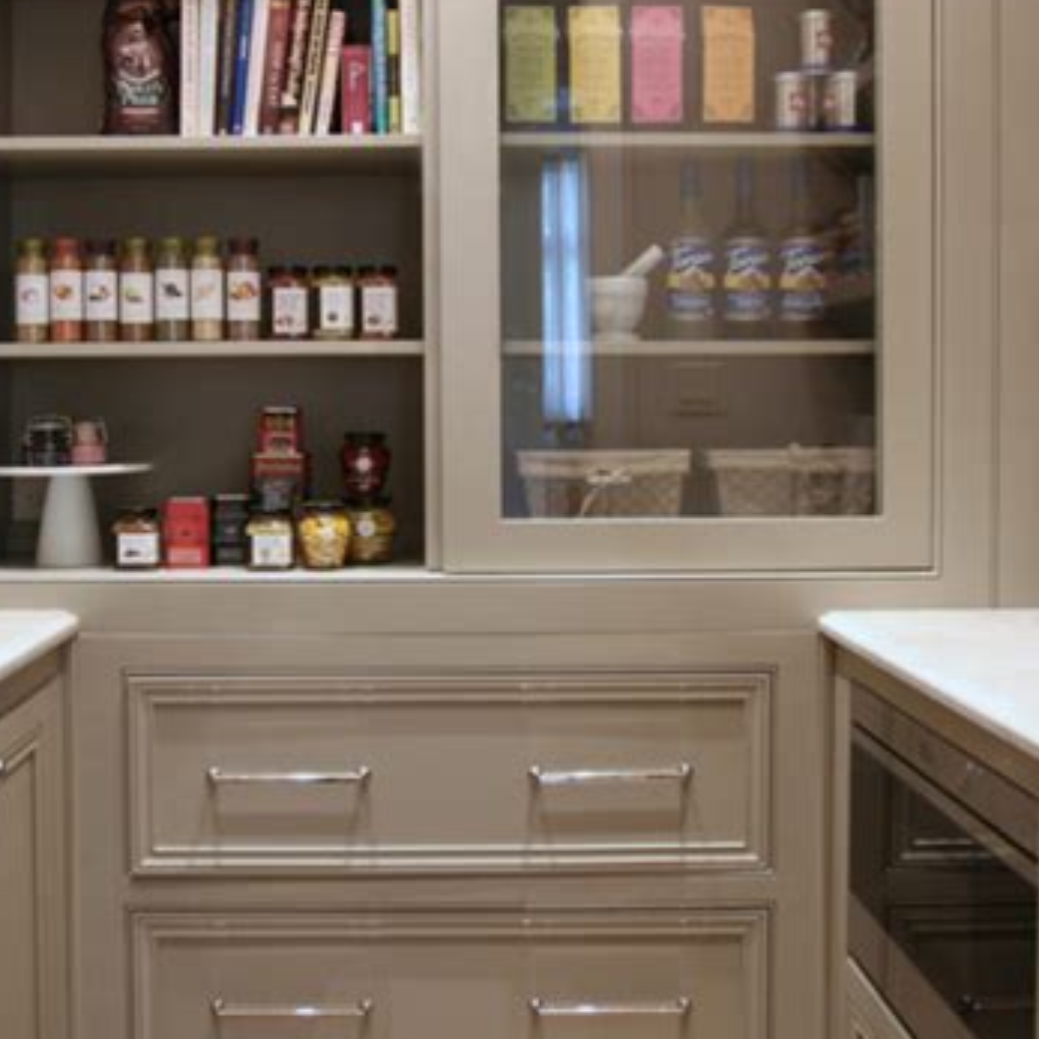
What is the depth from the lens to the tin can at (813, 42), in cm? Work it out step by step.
Edge pixels: (815, 8), (816, 76)
Real span across the line of sight ≈ 10.2 cm
Span in pixels = sqrt((816 - 815)^2 + (76 - 8)^2) = 68 px
Focal length ≈ 1560 px
Distance = focal length * real span / span in pixels = 1560 * 10.2 / 68 = 234.0 cm
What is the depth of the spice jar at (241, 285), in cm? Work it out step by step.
Edge pixels: (244, 240), (243, 341)
Real span across the line of sight ≈ 16.1 cm
Span in pixels = sqrt((244 - 243)^2 + (341 - 240)^2) = 101 px
Distance = focal length * real span / span in pixels = 1560 * 16.1 / 101 = 248.7 cm
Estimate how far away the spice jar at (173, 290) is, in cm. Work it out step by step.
Edge pixels: (171, 238), (171, 342)
Real span across the line of sight ≈ 16.4 cm
Span in pixels = 342 - 238 = 104 px
Distance = focal length * real span / span in pixels = 1560 * 16.4 / 104 = 246.0 cm
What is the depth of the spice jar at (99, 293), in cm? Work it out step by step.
Edge pixels: (100, 244), (101, 342)
Real span across the line of sight ≈ 15.6 cm
Span in pixels = sqrt((101 - 100)^2 + (342 - 244)^2) = 98 px
Distance = focal length * real span / span in pixels = 1560 * 15.6 / 98 = 248.3 cm
